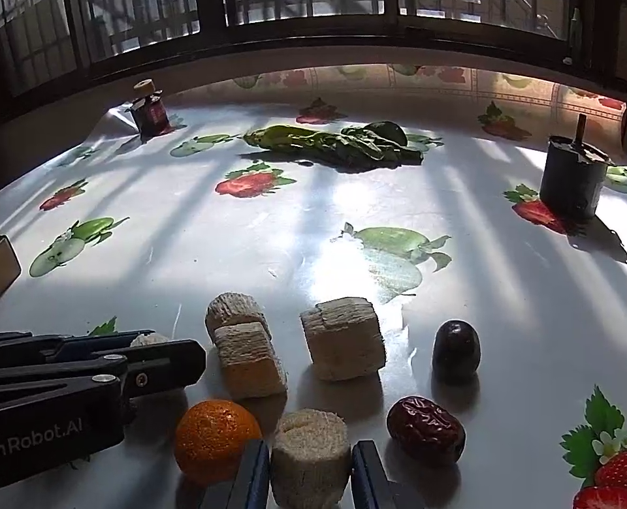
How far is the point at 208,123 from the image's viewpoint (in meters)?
0.628

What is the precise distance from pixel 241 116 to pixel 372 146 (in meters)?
0.323

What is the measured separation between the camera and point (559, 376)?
0.160 metres

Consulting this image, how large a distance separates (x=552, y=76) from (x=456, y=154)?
35.96 inches

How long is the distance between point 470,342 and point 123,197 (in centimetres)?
36.3

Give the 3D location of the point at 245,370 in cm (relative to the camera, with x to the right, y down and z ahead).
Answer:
(-2.7, 4.5, 15.0)

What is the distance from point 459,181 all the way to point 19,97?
2.190m

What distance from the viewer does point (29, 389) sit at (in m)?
0.082

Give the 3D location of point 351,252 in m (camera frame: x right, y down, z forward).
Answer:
(0.024, -0.002, 0.255)

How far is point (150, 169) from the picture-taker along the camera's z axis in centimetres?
45.1

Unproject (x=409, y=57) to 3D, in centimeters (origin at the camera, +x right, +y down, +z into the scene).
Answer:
(28.3, -60.8, 108.6)

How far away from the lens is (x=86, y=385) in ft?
0.294

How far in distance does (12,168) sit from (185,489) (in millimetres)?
2170

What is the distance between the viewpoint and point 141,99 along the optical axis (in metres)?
0.633

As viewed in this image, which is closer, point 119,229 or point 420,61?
point 119,229

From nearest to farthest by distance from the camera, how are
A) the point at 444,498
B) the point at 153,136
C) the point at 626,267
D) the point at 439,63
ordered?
the point at 444,498, the point at 626,267, the point at 153,136, the point at 439,63

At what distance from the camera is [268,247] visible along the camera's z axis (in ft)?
0.874

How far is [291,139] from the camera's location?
423mm

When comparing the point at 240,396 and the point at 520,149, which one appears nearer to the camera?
the point at 240,396

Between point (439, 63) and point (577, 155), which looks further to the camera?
point (439, 63)

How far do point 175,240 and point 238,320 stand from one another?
14.2 cm

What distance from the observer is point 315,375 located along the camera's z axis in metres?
0.172

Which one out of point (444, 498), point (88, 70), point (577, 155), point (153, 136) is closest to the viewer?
point (444, 498)
